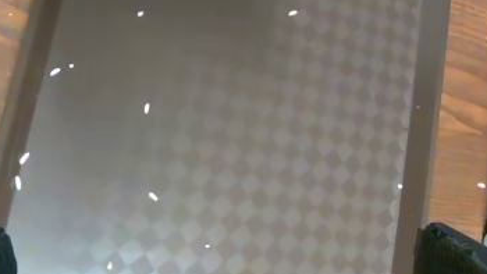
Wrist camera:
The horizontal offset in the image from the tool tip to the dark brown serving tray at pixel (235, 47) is 0.018m to the right.
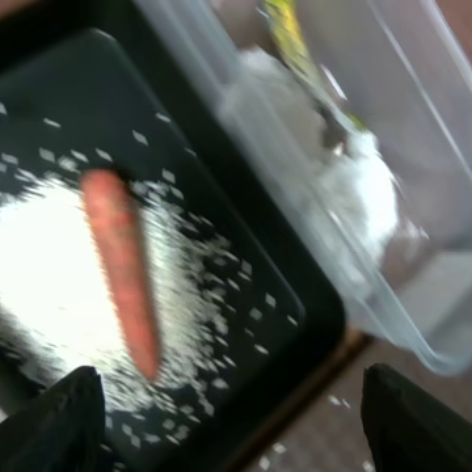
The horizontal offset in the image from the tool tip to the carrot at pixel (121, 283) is 0.063m to the left.
